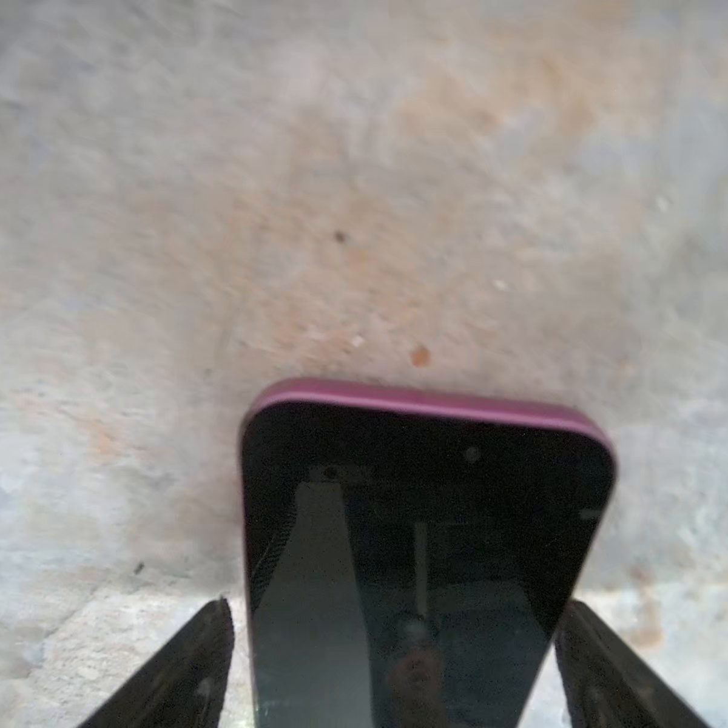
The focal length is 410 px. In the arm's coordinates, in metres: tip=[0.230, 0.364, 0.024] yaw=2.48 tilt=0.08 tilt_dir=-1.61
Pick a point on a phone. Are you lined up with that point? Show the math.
Phone: at (425, 506)
Spot straight below the gripper: (381, 614)
Gap right in the picture ≈ 0.009 m
Gap up in the picture ≈ 0.030 m
Picture right, in the arm's axes = (cos(yaw), sin(yaw)) = (cos(2.48), sin(2.48)) = (-0.789, 0.614)
Picture up, in the arm's axes = (-sin(yaw), cos(yaw)) = (-0.614, -0.789)
Move = gap right · picture right + gap up · picture up = 0.009 · (-0.789, 0.614) + 0.030 · (-0.614, -0.789) = (-0.026, -0.018) m
Goal = tip + move = (0.230, 0.364) + (-0.026, -0.018) = (0.204, 0.346) m
Length of the move = √((-0.026)² + (-0.018)²) = 0.032 m
Lined up (within 0.02 m)? 0.032 ≥ 0.02, so no
